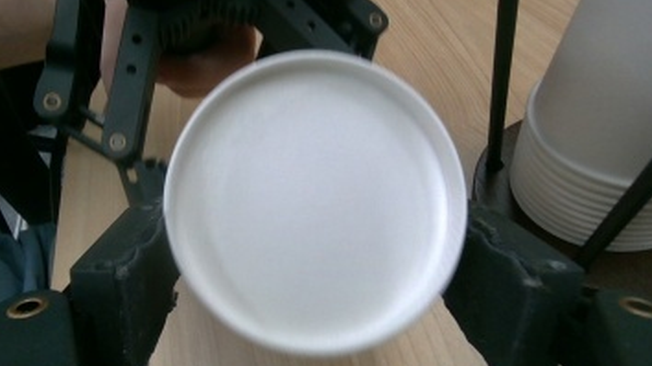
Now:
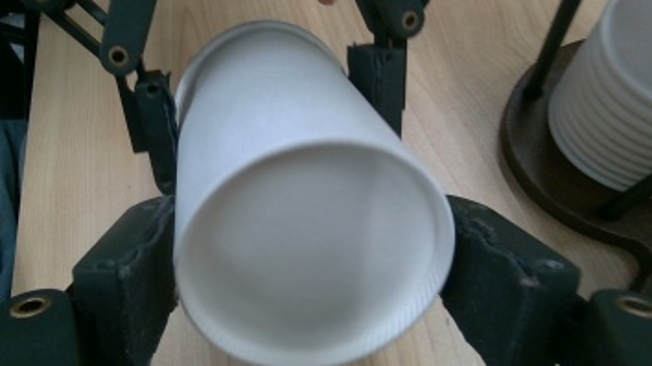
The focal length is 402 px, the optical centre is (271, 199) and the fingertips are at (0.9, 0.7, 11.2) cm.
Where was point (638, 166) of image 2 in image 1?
[589, 223]
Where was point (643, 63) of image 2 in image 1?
[563, 140]
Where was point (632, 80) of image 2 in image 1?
[559, 153]
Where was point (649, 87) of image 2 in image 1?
[572, 159]
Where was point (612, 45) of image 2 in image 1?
[536, 126]
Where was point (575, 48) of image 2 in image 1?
[518, 127]
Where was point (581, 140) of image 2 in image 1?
[538, 205]
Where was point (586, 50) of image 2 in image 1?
[523, 129]
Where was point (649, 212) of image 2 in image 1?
[605, 265]
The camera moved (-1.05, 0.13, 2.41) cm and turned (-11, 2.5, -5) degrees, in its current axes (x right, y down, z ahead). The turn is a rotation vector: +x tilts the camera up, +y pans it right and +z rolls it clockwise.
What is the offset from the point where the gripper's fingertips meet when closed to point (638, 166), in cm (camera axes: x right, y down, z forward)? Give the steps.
Same point in image 1: (589, 223)
Lens distortion: small
Without the rotation = (589, 223) rotated by (11, -2.5, 5) degrees = (562, 172)
Disparity in x = 562 - 638 = -76 px
Pixels from centre = 562 - 271 = 291 px
Depth = (focal length · move right - pixels from centre · move ahead) / disparity = (402 · (-1.05) - 291 · 2.41) / (-76) = (-422.1 - 701.31) / (-76) = -1123.41 / (-76) = 14.8 cm
Right of the camera ≈ 13.7 cm
Down from the camera ≈ -1.2 cm
Offset = (right, down, depth) - fingertips = (13.7, -1.2, 14.8) - (0.9, 0.7, 11.2) = (12.8, -1.9, 3.6) cm
Is that point where the fingertips would close? no
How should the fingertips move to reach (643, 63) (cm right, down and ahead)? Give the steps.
Same point in image 1: (563, 140)
Lens distortion: small
Without the rotation = (563, 140) rotated by (11, -2.5, 5) degrees = (556, 87)
Disparity in x = 556 - 643 = -87 px
Pixels from centre = 556 - 271 = 285 px
Depth = (focal length · move right - pixels from centre · move ahead) / disparity = (402 · (-1.05) - 285 · 2.41) / (-87) = (-422.1 - 686.85) / (-87) = -1108.95 / (-87) = 12.7 cm
Right of the camera ≈ 11.9 cm
Down from the camera ≈ -4.4 cm
Offset = (right, down, depth) - fingertips = (11.9, -4.4, 12.7) - (0.9, 0.7, 11.2) = (11.0, -5.1, 1.5) cm
Is that point where the fingertips would close? no
